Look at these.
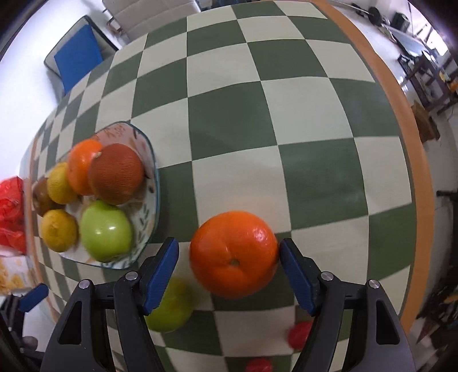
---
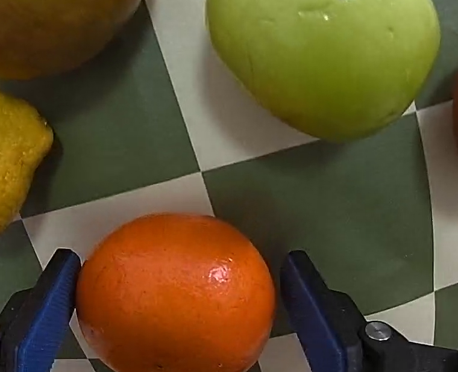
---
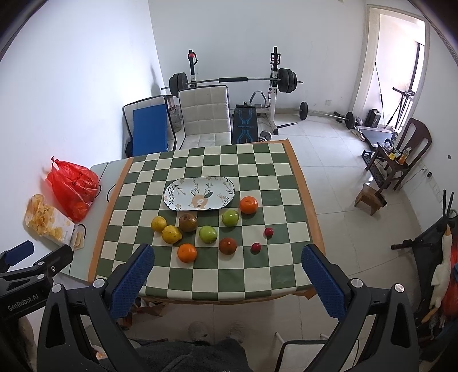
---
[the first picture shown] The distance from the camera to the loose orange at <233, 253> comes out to 105 millimeters.
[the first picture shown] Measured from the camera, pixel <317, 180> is 136 millimeters away.
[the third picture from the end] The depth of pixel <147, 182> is 151 millimeters.
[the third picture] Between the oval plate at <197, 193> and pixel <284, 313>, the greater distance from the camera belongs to pixel <284, 313>.
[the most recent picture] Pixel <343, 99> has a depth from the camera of 2094 millimeters.
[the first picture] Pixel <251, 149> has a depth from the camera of 149 millimeters.
